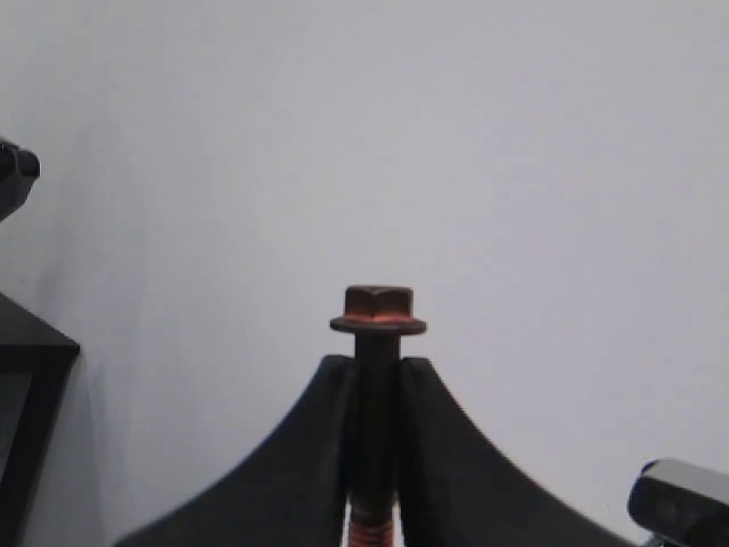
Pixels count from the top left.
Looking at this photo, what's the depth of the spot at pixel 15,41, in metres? 0.56 metres
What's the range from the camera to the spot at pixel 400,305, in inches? 5 inches
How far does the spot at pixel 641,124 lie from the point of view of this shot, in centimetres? 41 centimetres
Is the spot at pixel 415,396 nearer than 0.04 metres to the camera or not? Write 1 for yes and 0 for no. 0
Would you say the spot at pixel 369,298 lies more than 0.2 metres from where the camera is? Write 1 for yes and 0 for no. 0
